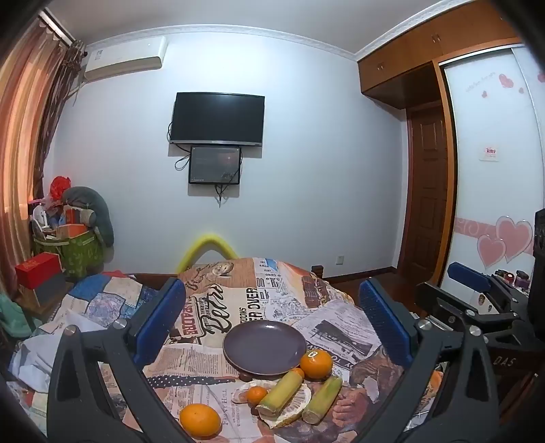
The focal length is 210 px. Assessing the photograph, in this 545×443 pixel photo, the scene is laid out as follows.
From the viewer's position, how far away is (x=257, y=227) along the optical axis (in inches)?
69.38

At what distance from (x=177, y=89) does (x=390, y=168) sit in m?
2.306

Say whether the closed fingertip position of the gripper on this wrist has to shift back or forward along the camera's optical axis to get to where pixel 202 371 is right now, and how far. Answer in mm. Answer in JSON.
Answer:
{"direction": "forward", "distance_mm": 193}

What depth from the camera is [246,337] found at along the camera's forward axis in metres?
0.459

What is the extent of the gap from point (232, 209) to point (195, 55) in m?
1.463

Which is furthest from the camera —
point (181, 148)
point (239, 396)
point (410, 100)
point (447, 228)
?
point (410, 100)

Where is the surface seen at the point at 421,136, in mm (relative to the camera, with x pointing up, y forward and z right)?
(943, 1787, 1668)

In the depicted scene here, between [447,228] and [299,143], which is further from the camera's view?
[299,143]

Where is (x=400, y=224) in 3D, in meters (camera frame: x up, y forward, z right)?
(-0.055, 2.204, 1.540)

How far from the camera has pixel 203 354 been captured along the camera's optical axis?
37.9cm

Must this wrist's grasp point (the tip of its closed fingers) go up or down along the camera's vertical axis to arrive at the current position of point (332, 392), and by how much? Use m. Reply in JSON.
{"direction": "down", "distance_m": 0.266}

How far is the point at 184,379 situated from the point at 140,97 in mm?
1938

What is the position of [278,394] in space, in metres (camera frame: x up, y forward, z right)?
(-0.280, 0.249, 0.008)

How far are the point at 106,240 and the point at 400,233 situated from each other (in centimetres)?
304.2

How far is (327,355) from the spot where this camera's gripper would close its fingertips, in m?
0.345

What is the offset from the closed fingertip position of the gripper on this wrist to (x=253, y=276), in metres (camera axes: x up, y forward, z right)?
(-0.195, 0.697, -0.079)

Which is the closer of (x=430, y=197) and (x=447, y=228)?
(x=447, y=228)

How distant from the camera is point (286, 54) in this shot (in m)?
1.555

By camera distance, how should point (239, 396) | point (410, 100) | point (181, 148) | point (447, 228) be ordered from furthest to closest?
1. point (410, 100)
2. point (181, 148)
3. point (447, 228)
4. point (239, 396)

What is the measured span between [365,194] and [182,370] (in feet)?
6.995

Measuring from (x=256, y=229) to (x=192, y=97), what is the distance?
1227mm

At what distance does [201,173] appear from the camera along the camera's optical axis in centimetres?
149.2

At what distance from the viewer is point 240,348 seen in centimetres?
41.6

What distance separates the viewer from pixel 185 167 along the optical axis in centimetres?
152.3

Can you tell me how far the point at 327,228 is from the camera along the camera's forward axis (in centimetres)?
195.4

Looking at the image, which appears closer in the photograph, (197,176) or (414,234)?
(197,176)

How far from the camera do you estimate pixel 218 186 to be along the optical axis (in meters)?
1.618
